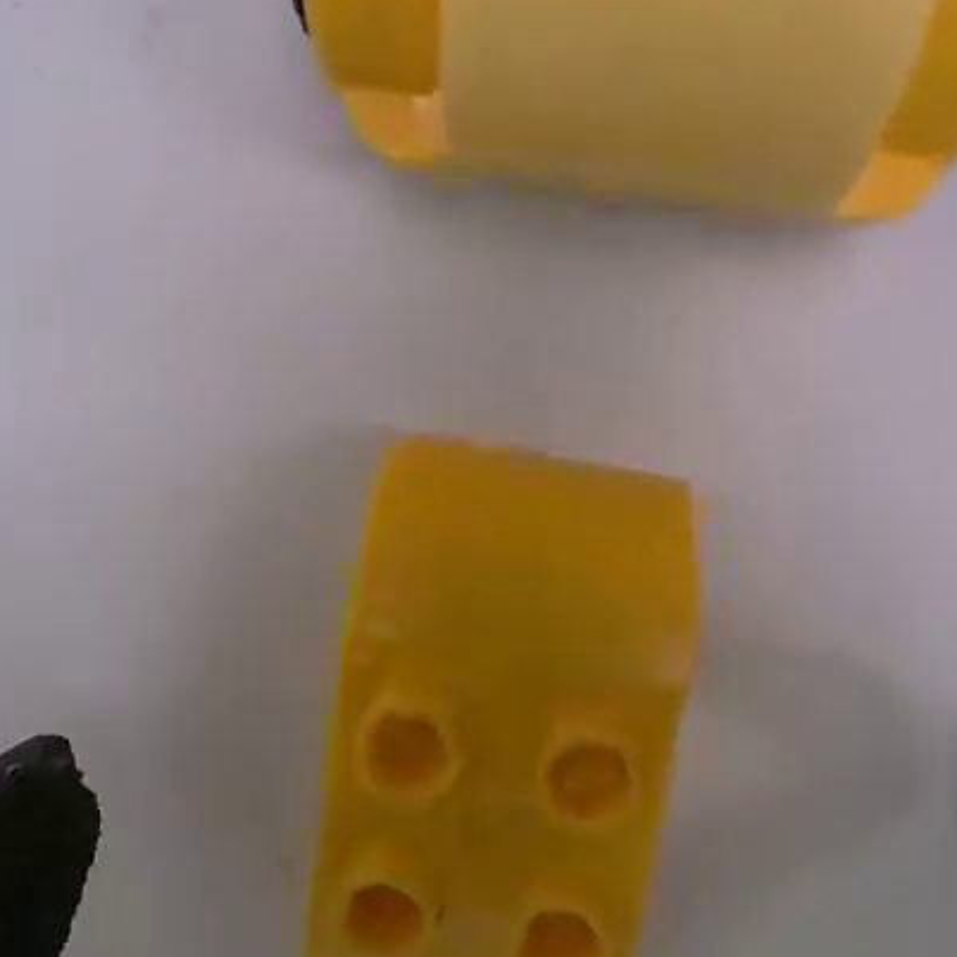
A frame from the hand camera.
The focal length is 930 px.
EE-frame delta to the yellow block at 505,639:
3mm left, 22mm up and 3mm back
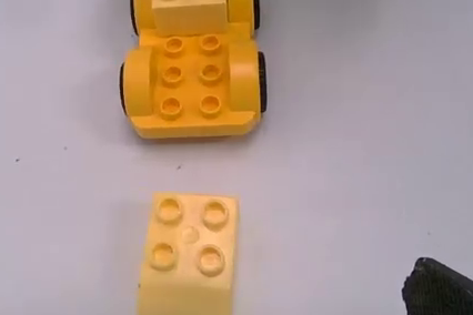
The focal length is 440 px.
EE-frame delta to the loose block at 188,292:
2mm left, 42mm down and 35mm forward
